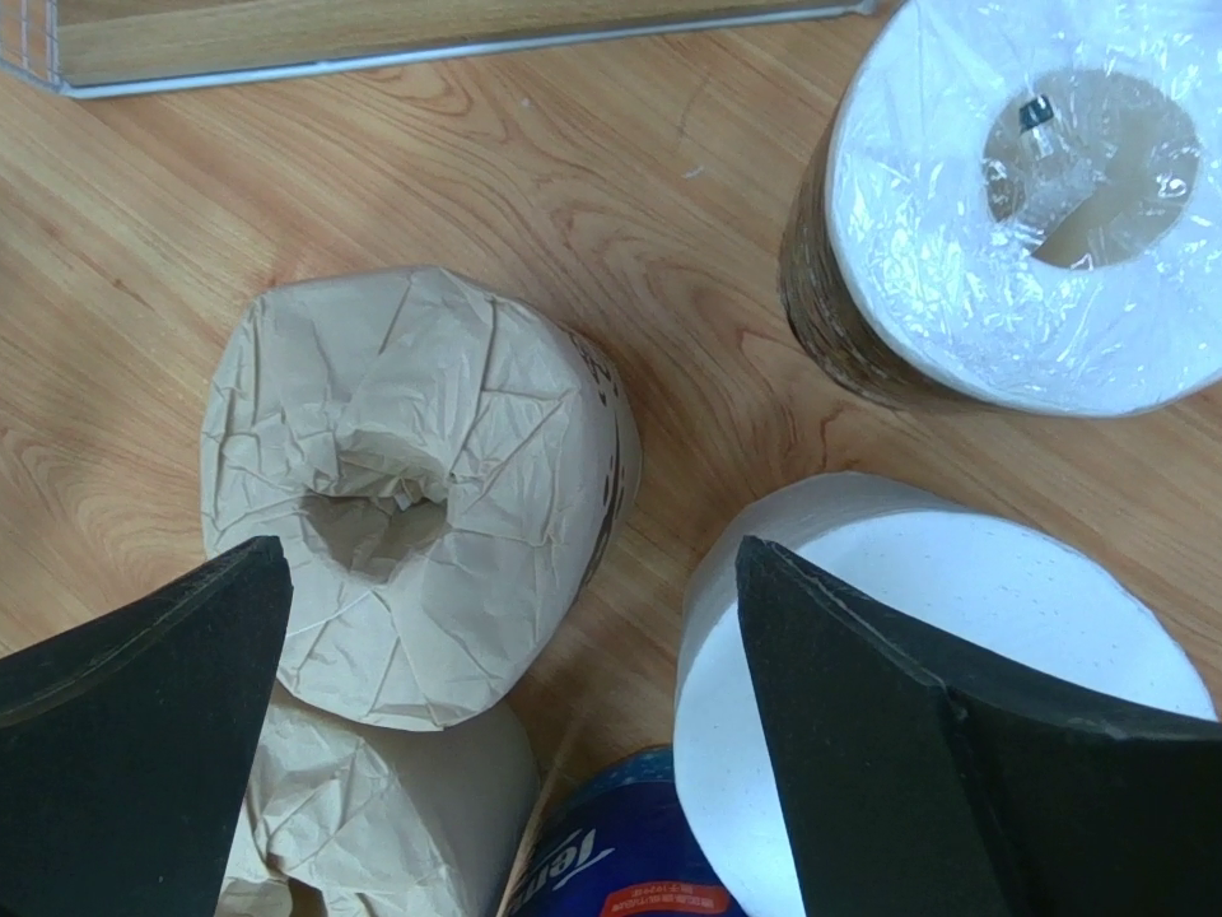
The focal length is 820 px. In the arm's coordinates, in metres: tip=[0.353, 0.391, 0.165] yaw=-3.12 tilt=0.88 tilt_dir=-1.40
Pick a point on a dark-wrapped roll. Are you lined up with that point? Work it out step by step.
Dark-wrapped roll: at (1046, 210)
Going straight down, the gripper lands at: (535, 533)
Offset right in the image: about 0.101 m
Offset up in the image: about 0.064 m
Image right, in the arm's axes = (cos(yaw), sin(yaw)) = (cos(-3.12), sin(-3.12)) = (-1.000, -0.022)
Image up, in the arm's axes = (-sin(yaw), cos(yaw)) = (0.022, -1.000)
Move = offset right * image right + offset up * image up = 0.101 * (-1.000, -0.022) + 0.064 * (0.022, -1.000) = (-0.100, -0.066) m
Goal = tip + move = (0.353, 0.391) + (-0.100, -0.066) = (0.253, 0.325) m
Length of the move = sqrt((-0.100)^2 + (-0.066)^2) = 0.120 m
Lined up (within 0.02 m)? 0.120 >= 0.02, so no
